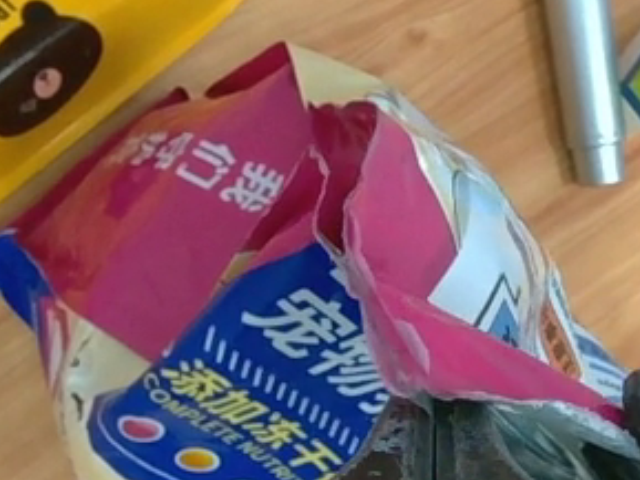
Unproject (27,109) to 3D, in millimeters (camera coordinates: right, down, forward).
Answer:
(-103, -46, 362)

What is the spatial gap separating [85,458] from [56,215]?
107 millimetres

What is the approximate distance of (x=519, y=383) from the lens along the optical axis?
0.429 feet

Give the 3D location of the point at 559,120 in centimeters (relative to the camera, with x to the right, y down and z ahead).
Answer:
(12.7, -6.3, 49.7)

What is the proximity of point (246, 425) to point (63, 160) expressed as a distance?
19.8 cm

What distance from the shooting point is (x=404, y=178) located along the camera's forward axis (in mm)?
167

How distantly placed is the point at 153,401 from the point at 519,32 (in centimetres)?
32.4

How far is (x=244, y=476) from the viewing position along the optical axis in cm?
25.1

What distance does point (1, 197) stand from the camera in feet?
1.241

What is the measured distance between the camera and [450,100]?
0.471 m

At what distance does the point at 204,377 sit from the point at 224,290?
1.05 inches

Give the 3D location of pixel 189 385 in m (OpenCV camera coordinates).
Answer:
(-0.030, 0.035, 0.230)

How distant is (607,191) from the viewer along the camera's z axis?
1.668ft

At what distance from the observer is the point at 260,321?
209 millimetres

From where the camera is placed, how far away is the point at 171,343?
0.755 feet

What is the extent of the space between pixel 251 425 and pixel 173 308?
38 mm

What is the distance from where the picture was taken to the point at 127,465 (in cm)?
26.2

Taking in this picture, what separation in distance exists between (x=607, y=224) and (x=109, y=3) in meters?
0.284
